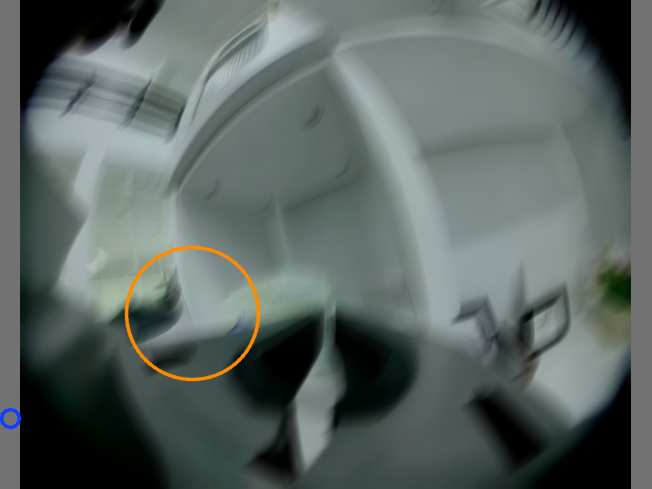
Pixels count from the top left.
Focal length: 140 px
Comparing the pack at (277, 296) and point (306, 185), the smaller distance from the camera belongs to the pack at (277, 296).
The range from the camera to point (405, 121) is 16.1 centimeters.
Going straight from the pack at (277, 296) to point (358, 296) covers 21.6 centimeters.
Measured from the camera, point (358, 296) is 30.0 centimeters away.
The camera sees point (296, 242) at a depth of 34.8 centimeters.
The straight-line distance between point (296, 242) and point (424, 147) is 36.4 centimeters.
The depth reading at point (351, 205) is 29.6 centimeters.
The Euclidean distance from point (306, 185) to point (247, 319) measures 24.9 centimeters.
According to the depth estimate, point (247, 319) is 13.4 centimeters from the camera.
